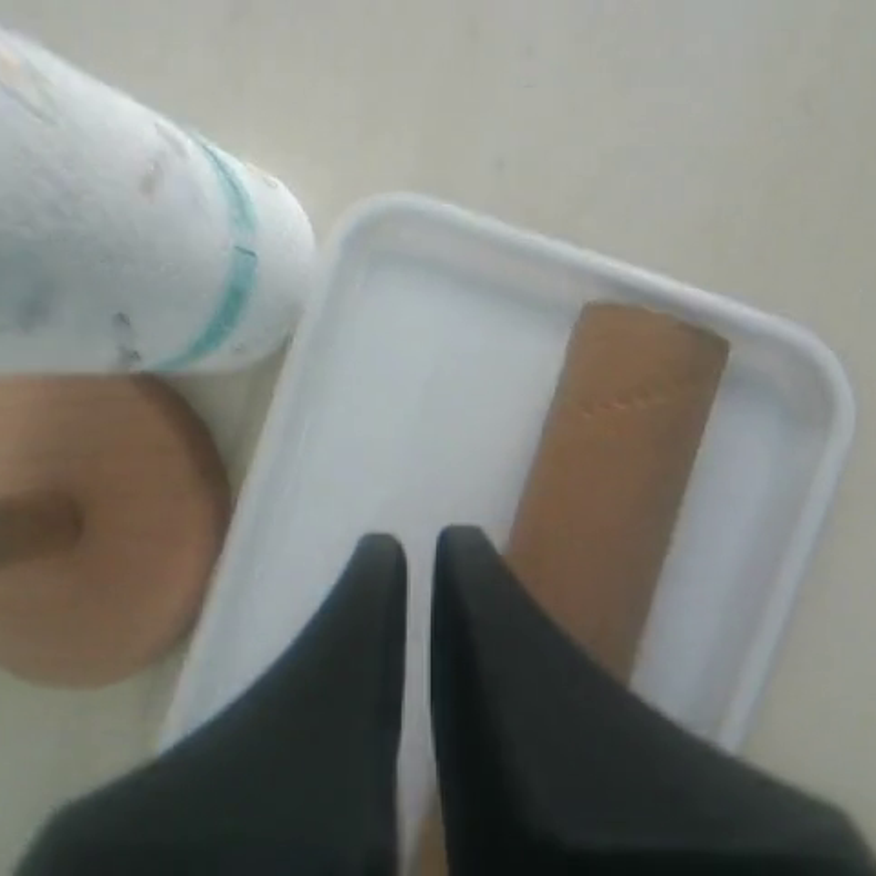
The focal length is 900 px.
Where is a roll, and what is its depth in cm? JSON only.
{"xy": [33, 223], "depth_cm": 18.4}
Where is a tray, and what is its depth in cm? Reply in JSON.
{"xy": [415, 387], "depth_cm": 34.0}
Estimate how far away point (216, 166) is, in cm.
27.1
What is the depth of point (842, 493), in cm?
30.8
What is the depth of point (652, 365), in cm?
26.1
